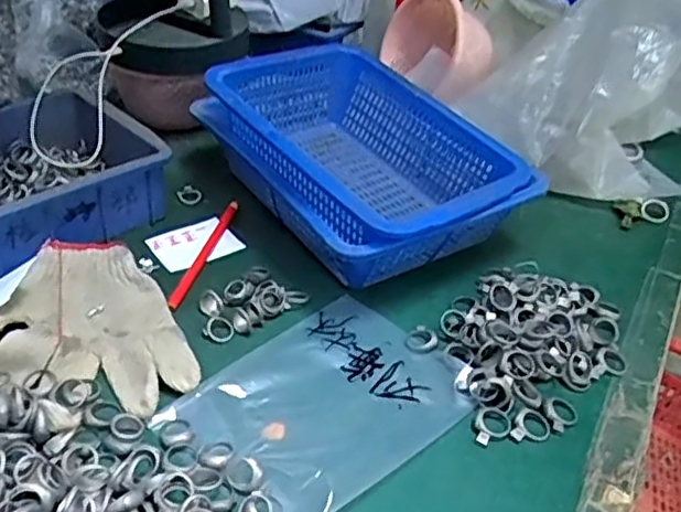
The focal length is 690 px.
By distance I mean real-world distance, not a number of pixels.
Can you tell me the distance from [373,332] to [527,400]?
0.128 meters

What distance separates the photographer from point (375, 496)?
420 mm

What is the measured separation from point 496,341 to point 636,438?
0.384 feet

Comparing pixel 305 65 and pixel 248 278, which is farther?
pixel 305 65

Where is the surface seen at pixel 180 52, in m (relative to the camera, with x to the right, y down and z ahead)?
(-0.176, -0.223, 0.754)

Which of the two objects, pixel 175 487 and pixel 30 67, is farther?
pixel 30 67

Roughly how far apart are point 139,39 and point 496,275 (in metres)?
0.450

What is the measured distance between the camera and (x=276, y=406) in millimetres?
478

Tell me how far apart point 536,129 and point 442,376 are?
0.374 meters

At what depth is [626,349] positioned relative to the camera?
0.554 m

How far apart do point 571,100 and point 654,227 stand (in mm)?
188

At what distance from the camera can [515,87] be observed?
816mm

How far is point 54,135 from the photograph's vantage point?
0.728 metres

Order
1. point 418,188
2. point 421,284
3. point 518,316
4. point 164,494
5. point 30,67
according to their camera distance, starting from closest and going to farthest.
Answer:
point 164,494, point 518,316, point 421,284, point 418,188, point 30,67

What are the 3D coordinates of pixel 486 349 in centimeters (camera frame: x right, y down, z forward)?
(10.8, 6.9, 51.0)

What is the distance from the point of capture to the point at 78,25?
0.896 meters

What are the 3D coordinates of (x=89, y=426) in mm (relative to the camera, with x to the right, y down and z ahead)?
(-164, 112, 450)

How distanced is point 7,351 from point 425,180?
41.6cm

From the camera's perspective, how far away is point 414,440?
0.461 meters

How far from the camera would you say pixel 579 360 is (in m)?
0.531

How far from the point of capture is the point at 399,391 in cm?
50.0

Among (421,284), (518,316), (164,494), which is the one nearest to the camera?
(164,494)
